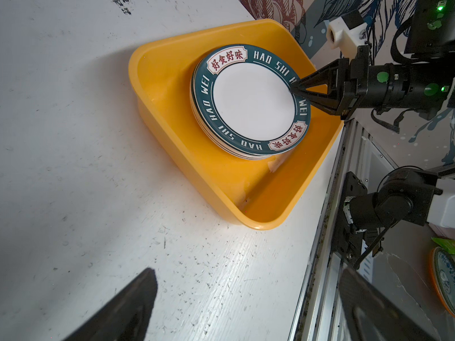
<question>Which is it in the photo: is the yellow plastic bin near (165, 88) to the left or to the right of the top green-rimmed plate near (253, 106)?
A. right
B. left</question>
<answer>B</answer>
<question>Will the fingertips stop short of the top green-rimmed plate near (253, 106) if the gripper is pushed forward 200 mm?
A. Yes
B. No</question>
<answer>A</answer>
